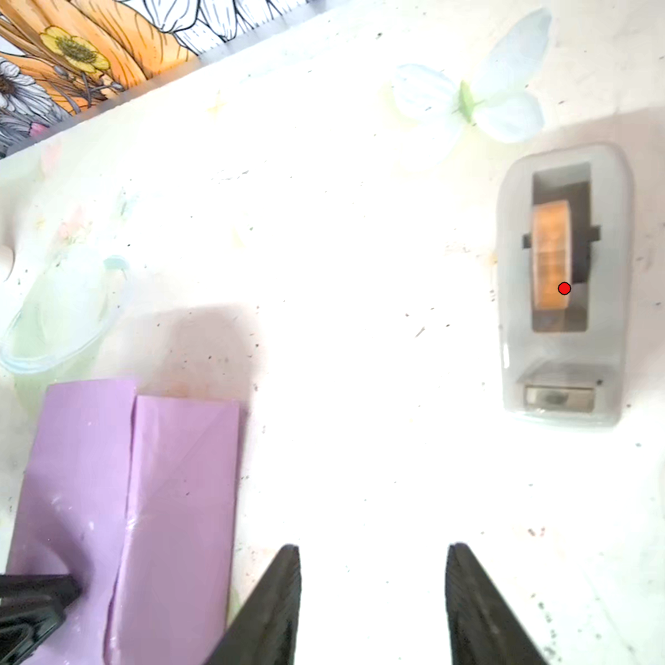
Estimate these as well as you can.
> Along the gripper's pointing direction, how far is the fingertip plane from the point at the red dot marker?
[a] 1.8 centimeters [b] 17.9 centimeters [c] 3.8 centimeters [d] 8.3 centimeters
d
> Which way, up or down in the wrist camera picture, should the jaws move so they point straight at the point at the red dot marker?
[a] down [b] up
b
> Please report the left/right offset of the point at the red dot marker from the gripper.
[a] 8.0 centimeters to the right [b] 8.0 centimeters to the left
a
